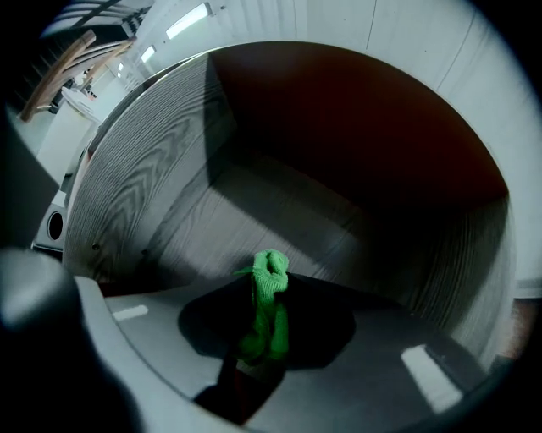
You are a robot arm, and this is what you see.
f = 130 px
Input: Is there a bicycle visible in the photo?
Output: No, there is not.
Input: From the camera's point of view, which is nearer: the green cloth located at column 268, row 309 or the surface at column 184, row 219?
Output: green cloth located at column 268, row 309
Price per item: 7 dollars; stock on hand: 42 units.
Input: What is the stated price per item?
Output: 7 dollars
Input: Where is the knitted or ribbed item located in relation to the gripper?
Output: It is held between the dark fingers of the gripper.
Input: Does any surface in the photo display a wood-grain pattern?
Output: Yes, a wood-grain pattern is visible on the greyish surfaces.
